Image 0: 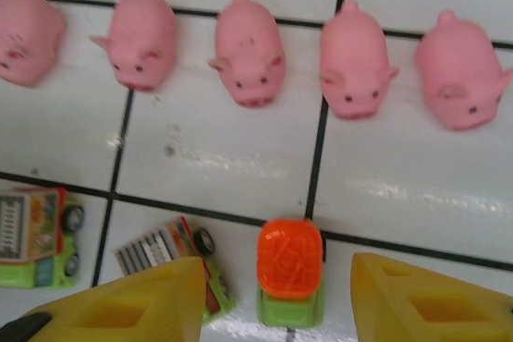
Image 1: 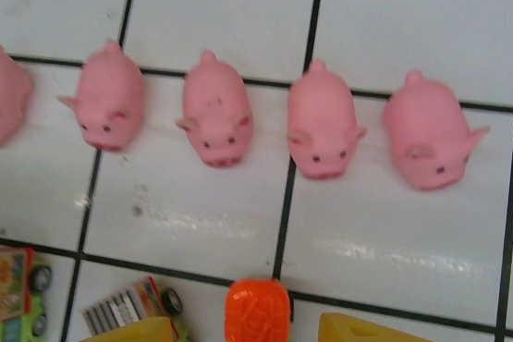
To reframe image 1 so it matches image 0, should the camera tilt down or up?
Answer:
down
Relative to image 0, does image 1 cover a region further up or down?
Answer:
up
